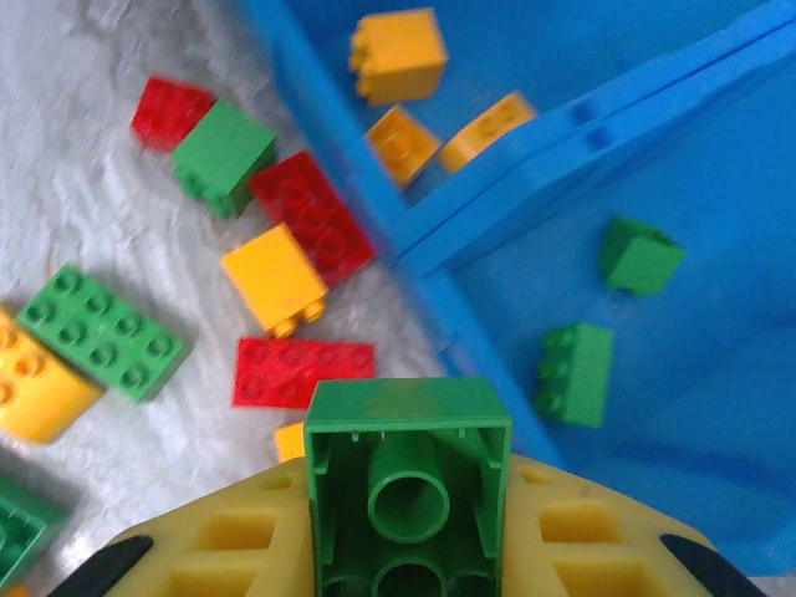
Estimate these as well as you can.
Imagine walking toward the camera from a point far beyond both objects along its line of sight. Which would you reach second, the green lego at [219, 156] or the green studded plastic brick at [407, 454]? the green studded plastic brick
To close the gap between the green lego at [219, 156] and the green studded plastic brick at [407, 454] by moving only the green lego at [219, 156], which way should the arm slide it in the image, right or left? right
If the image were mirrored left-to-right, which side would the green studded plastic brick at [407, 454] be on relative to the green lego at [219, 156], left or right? left
